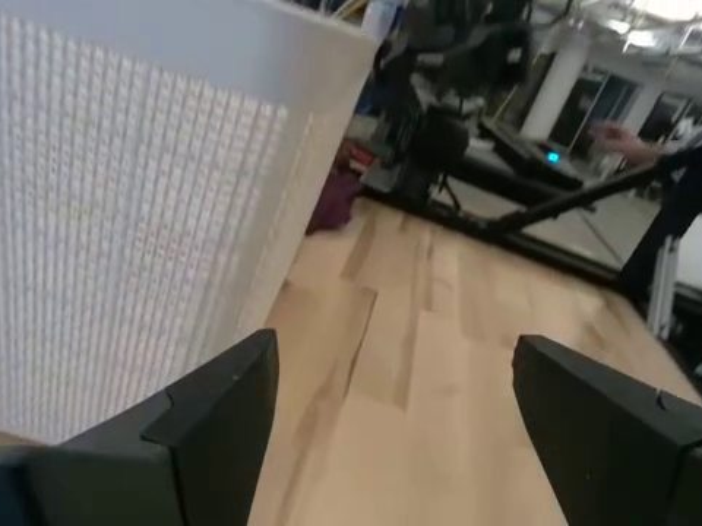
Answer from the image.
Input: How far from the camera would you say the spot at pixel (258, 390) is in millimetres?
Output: Its depth is about 88 mm.
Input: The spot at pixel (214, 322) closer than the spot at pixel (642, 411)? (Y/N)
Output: N
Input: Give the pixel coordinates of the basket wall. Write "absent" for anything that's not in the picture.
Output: (101, 250)
